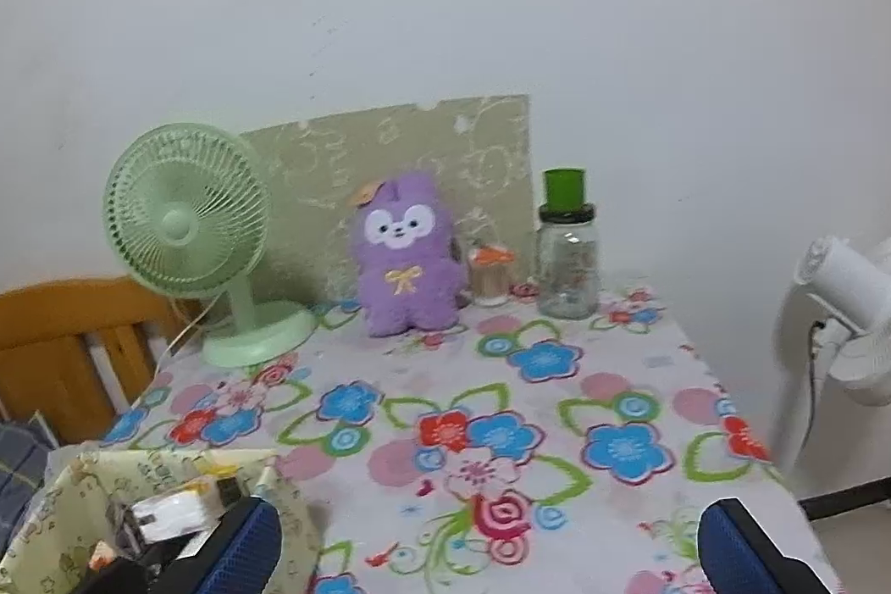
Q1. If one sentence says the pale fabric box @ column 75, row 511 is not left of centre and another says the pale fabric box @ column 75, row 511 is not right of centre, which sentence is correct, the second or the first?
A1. the second

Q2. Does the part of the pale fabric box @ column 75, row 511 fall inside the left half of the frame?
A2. yes

